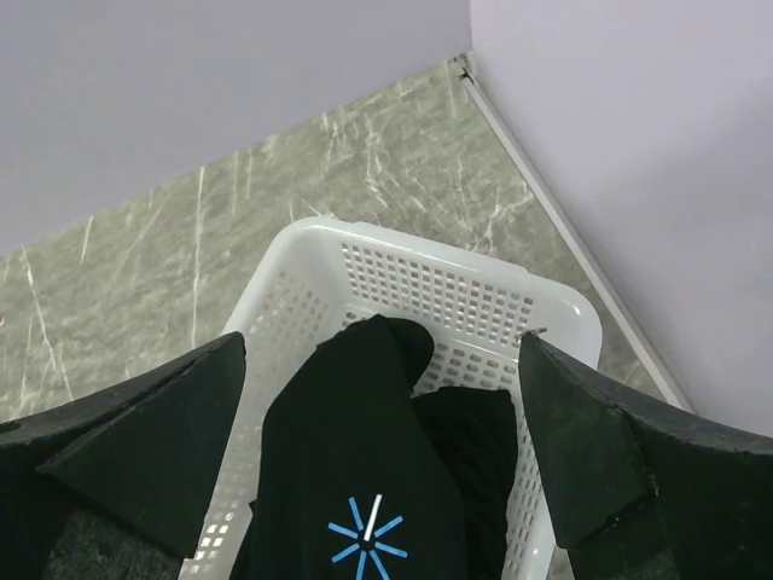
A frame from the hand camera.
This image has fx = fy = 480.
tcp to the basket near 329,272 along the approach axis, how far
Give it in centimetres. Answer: about 20.4 centimetres
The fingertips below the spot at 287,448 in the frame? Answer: no
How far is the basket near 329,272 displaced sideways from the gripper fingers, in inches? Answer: left 2.2 inches
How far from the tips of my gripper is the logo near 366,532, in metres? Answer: about 0.198 metres
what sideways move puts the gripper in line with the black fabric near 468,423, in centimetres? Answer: right 6.3 centimetres
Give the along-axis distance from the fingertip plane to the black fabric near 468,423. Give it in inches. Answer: about 3.1 inches
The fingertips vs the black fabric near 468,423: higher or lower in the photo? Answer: higher
